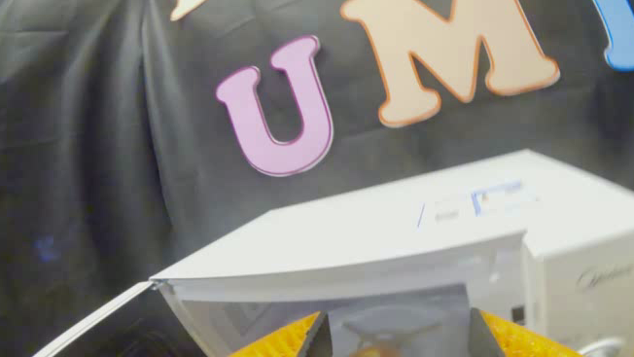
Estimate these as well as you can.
**Compute the depth of the white microwave oven at [454, 236] in camera coordinates. (Unit: meters) Answer in a sentence.**
It's about 0.17 meters away.

**Figure out whether the spot at [527, 266] or the spot at [397, 345] is nearer the camera. Answer in a sentence.**
It looks like the spot at [527, 266] is nearer.

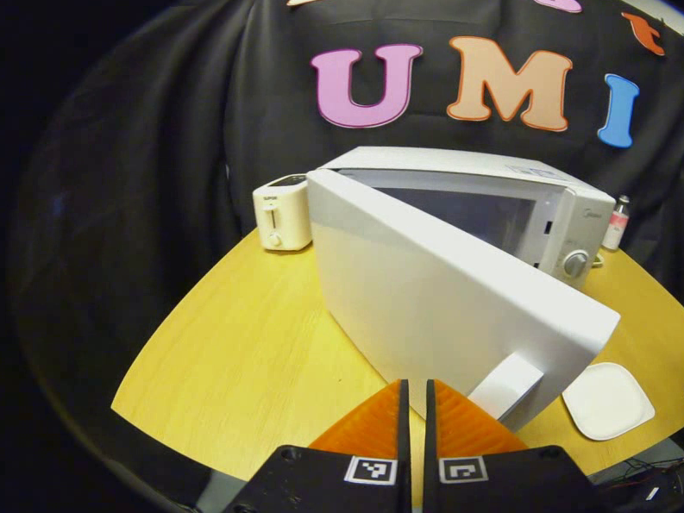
**Compute the depth of the light wooden tabletop at [247, 356] in camera coordinates. (Unit: meters) Answer in a sentence.**
It's about 0.37 meters away.

**Figure out whether the spot at [264, 253] or the white handle at [507, 386] is nearer the camera. Answer in a sentence.**
It looks like the white handle at [507, 386] is nearer.

